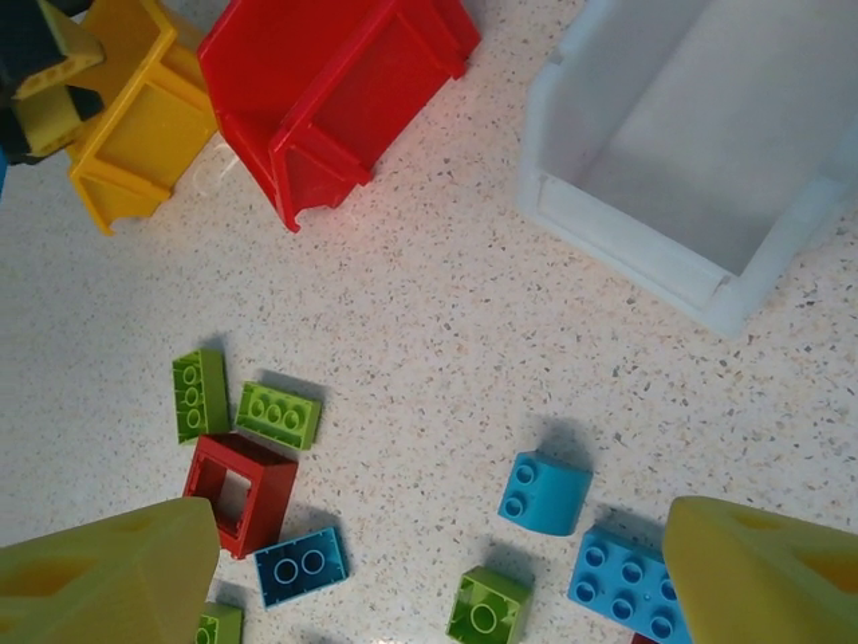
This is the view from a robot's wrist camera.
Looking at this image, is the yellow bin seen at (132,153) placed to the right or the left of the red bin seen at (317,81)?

left

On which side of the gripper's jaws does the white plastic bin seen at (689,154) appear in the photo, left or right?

right

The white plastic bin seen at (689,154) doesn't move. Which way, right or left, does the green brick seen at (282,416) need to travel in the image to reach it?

right

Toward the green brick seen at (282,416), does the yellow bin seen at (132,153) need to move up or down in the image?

down

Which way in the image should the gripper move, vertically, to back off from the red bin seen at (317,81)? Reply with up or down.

down

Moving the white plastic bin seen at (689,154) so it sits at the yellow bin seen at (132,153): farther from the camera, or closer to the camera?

farther

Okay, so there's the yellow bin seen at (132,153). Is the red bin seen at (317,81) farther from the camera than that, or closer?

closer

